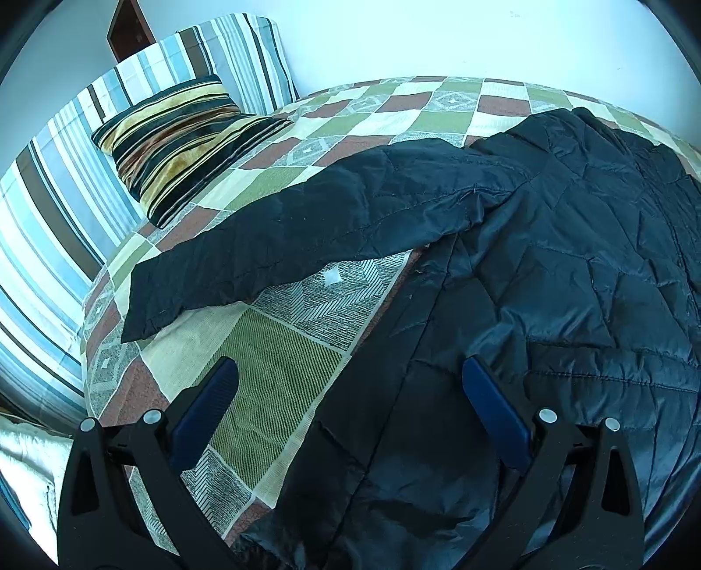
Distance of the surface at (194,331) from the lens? 21.3 cm
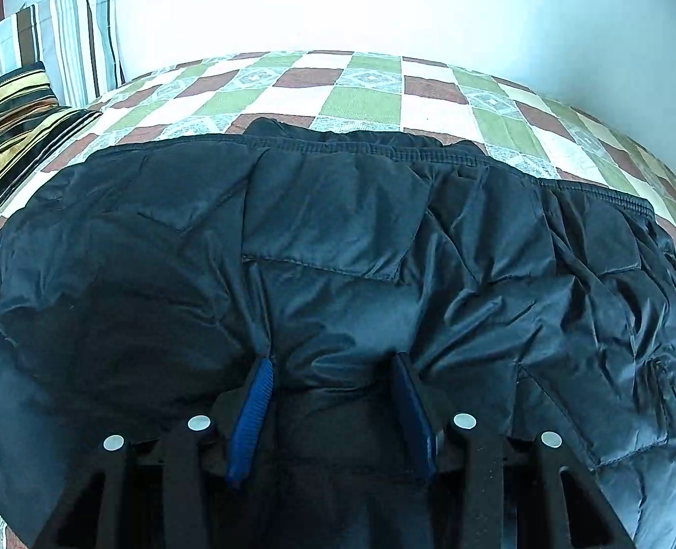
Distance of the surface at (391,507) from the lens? 7.7 cm
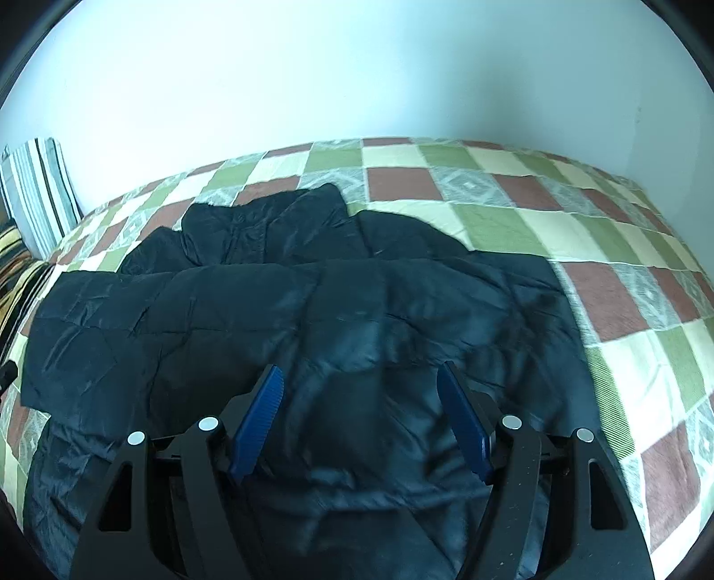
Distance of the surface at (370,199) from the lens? 33.2 cm
